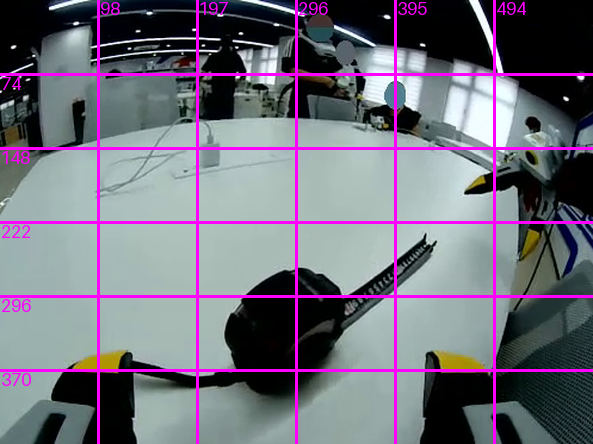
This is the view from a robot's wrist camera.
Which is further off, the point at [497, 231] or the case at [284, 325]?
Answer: The point at [497, 231]
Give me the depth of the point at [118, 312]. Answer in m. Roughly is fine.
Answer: 0.19 m
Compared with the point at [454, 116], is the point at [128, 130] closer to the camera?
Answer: Yes
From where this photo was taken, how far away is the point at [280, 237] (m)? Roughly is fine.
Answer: 0.34 m
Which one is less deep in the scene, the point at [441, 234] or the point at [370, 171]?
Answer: The point at [441, 234]
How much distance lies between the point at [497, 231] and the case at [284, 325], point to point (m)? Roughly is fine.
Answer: 0.65 m
